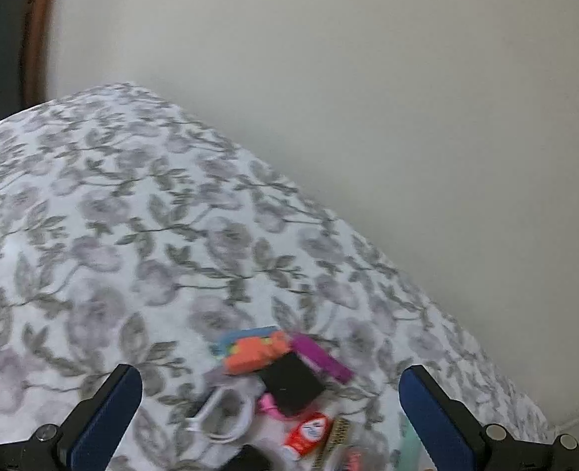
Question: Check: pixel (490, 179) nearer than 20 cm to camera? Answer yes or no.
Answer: no

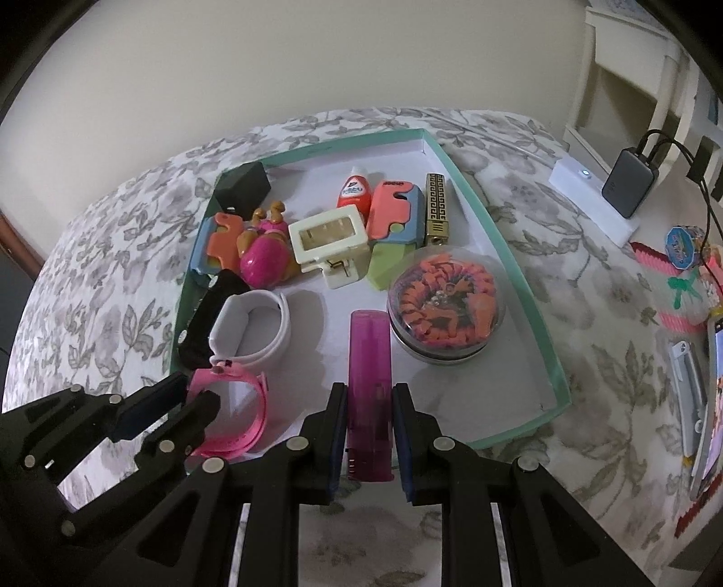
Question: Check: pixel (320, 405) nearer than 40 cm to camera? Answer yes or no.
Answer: yes

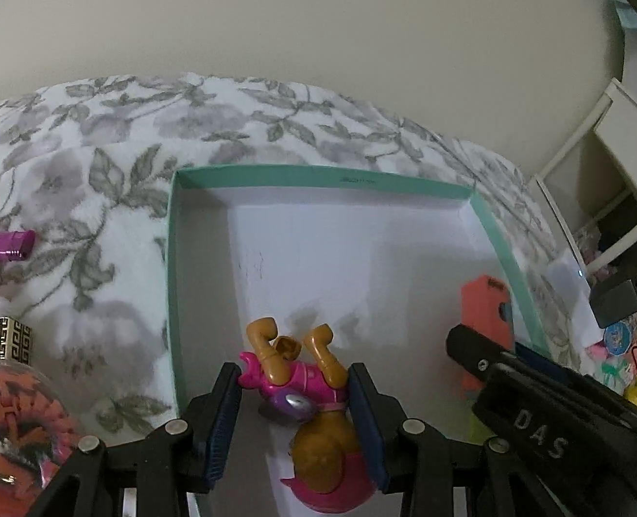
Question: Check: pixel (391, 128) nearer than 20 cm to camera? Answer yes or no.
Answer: no

